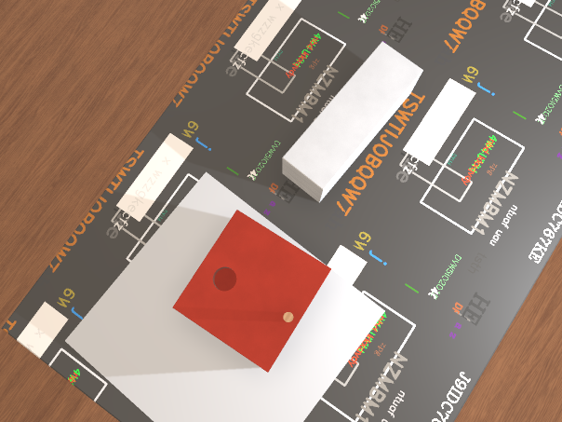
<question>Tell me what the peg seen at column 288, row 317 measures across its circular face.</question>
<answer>1 centimetre.</answer>
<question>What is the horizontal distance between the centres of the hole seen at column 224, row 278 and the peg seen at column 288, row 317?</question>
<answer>8 centimetres.</answer>
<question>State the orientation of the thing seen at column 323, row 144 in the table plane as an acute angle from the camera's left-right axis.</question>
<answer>50 deg.</answer>
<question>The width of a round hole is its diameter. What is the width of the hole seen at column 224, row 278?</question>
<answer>3 centimetres.</answer>
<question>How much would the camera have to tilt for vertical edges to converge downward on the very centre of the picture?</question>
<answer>11 deg.</answer>
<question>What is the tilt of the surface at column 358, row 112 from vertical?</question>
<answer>90 deg.</answer>
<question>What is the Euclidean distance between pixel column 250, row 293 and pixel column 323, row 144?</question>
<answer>19 centimetres.</answer>
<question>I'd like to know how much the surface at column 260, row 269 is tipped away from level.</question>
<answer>0 deg.</answer>
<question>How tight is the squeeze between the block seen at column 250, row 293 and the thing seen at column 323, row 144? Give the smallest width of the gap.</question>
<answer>7 centimetres.</answer>
